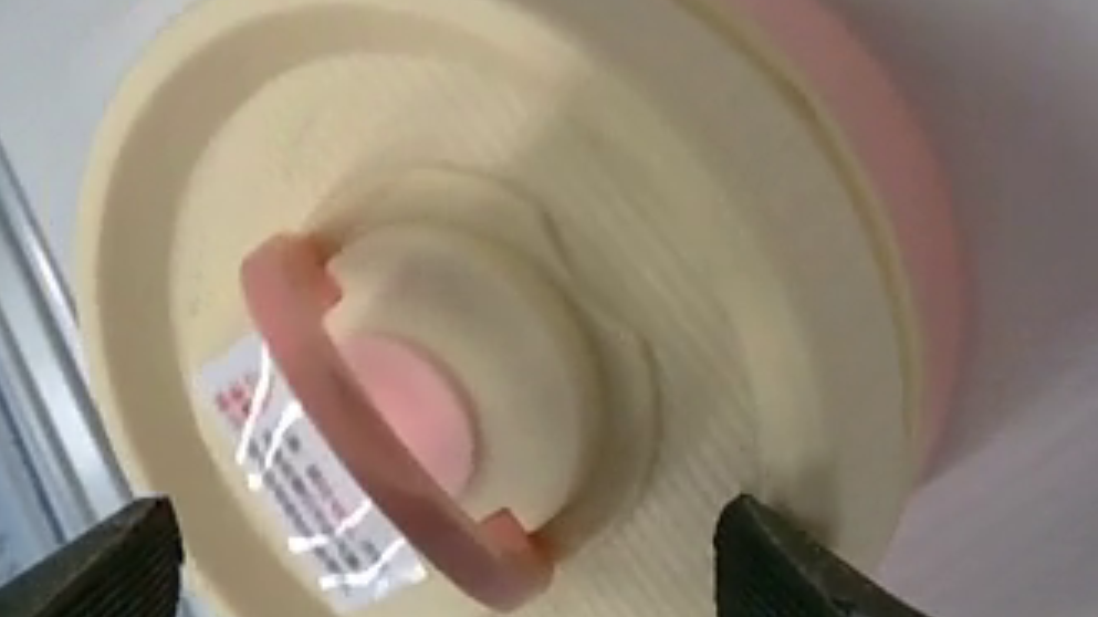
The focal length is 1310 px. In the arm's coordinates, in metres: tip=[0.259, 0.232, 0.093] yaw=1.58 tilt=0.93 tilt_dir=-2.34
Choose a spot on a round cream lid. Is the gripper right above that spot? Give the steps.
Round cream lid: at (485, 267)
Where the gripper would land: (441, 518)
Error right in the image ≈ -0.003 m
Error up in the image ≈ 0.027 m
Image right, in the arm's axes = (cos(yaw), sin(yaw)) = (cos(1.58), sin(1.58)) = (-0.009, 1.000)
Image up, in the arm's axes = (-sin(yaw), cos(yaw)) = (-1.000, -0.009)
Move = error right × image right + error up × image up = -0.003 × (-0.009, 1.000) + 0.027 × (-1.000, -0.009) = (-0.027, -0.003) m
Target = tip + move = (0.259, 0.232) + (-0.027, -0.003) = (0.232, 0.229) m
Length of the move = √((-0.027)² + (-0.003)²) = 0.027 m
Lined up (within 0.02 m)? 0.027 ≥ 0.02, so no
